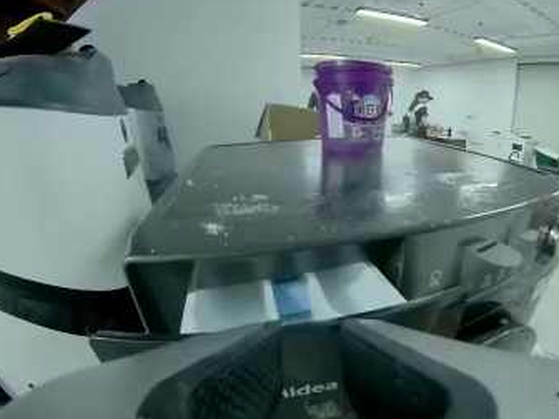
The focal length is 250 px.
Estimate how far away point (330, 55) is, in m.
4.932
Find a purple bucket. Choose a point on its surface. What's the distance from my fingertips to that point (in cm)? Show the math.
Where the fingertips would meet: at (326, 311), depth ≈ 11.0 cm
Purple bucket: at (353, 90), depth ≈ 46.1 cm
Ahead = object depth − fingertip depth = 46.1 − 11.0 = 35.1 cm
Right of the fingertips ≈ 7.8 cm
Down from the fingertips ≈ -26.0 cm
Total distance = √(ahead² + right² + down²) = √(35.1² + 7.8² + (-26.0)²) = 44.4 cm
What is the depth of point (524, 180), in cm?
31.6
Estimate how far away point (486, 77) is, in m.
4.621
